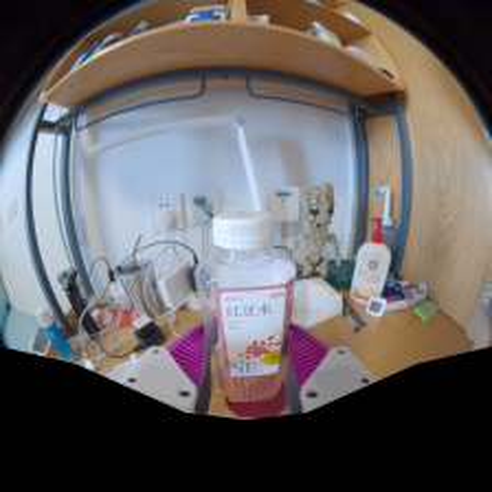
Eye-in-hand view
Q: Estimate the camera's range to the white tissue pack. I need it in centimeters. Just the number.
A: 32.3
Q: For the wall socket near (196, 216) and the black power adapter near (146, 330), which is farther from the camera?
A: wall socket
